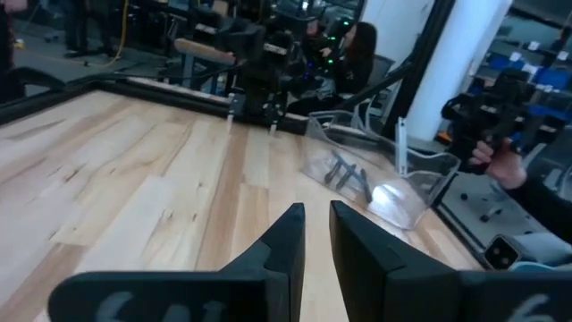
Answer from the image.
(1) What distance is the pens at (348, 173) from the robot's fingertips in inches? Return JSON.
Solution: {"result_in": 16.4}
